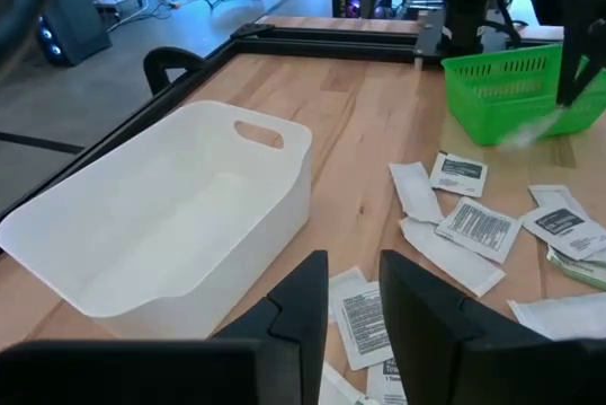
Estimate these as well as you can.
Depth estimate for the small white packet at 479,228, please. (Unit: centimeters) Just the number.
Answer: 31.5
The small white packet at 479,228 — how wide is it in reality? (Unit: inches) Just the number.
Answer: 2.2
